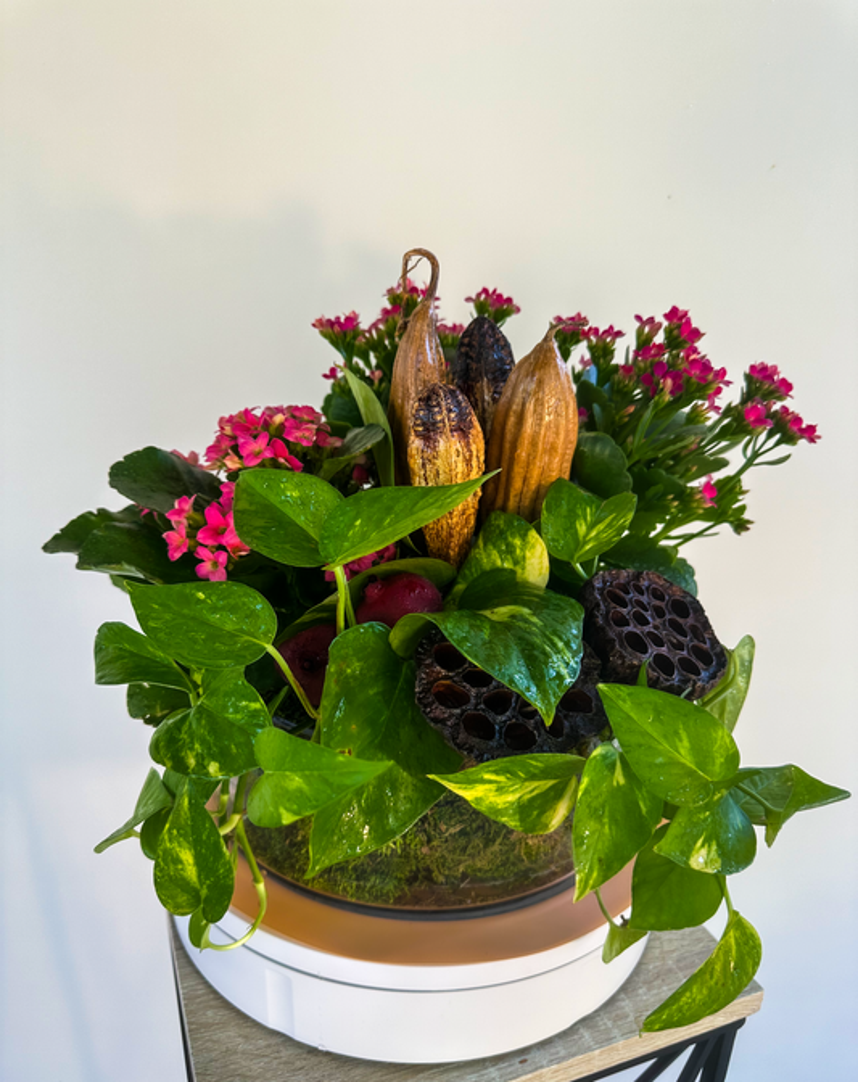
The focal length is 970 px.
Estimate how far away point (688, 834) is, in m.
0.376
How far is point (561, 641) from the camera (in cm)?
39.9
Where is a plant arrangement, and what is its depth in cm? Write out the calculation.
Pixel: (451, 617)
Edges: (45, 546), (747, 643)
Apparent size = √((747 - 45)² + (643 - 546)²) = 709 px
Actual size ≈ 31.6 cm
Depth = focal length · actual size / apparent size = 970 · 31.6 / 709 = 43.2 cm
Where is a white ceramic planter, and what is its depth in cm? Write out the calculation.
Pixel: (411, 994)
Edges: (208, 981), (607, 997)
Apparent size = √((607 - 208)² + (997 - 981)²) = 399 px
Actual size ≈ 20.3 cm
Depth = focal length · actual size / apparent size = 970 · 20.3 / 399 = 49.4 cm
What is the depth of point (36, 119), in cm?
67.6
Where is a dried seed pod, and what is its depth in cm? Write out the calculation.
Pixel: (414, 363)
Edges: (398, 483), (430, 251)
Apparent size = √((430 - 398)² + (483 - 251)²) = 234 px
Actual size ≈ 12.0 cm
Depth = focal length · actual size / apparent size = 970 · 12.0 / 234 = 49.7 cm
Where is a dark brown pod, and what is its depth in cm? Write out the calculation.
Pixel: (501, 709)
Edges: (416, 688), (604, 730)
Apparent size = √((604 - 416)² + (730 - 688)²) = 193 px
Actual size ≈ 8.3 cm
Depth = focal length · actual size / apparent size = 970 · 8.3 / 193 = 41.7 cm
